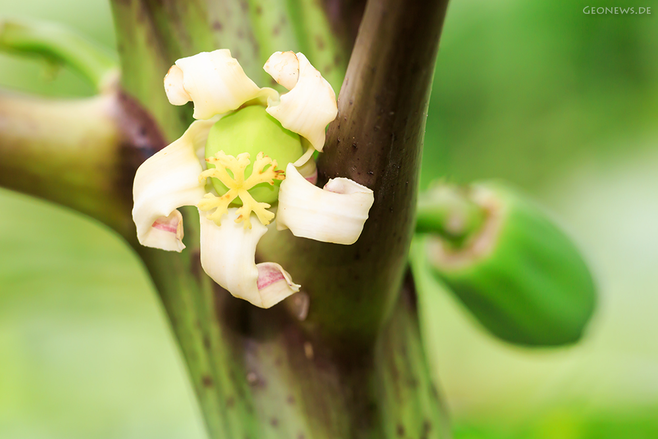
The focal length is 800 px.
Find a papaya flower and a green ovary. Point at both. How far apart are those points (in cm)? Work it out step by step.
Papaya flower: at (247, 172), depth ≈ 17.0 cm
Green ovary: at (253, 142), depth ≈ 16.9 cm
Difference in the image plane ≈ 0.6 cm
Depth difference = 17.0 - 16.9 = 0.1 cm
Total distance = sqrt(difference in the image plane^2 + depth difference^2) = sqrt(0.6^2 + 0.1^2) = 0.6 cm
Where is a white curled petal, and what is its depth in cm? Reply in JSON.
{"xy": [169, 189], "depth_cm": 17.2}
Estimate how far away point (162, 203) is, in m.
0.171
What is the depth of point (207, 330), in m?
0.210
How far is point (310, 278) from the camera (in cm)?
18.3
